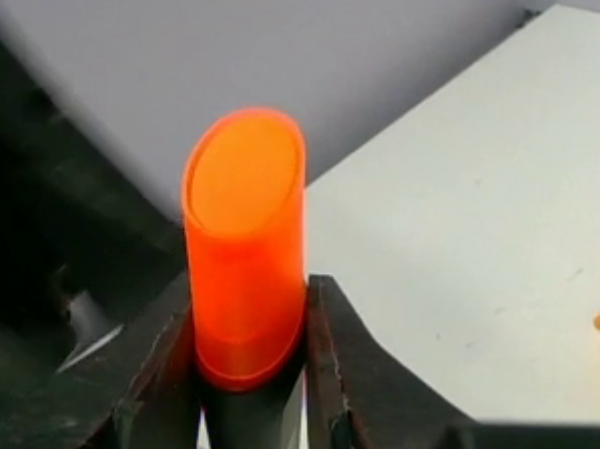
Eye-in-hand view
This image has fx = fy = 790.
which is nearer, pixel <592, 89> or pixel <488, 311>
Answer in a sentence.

Pixel <488, 311> is closer to the camera.

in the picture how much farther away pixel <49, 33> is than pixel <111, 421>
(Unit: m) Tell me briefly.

0.601 m farther.

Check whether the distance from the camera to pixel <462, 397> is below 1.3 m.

yep

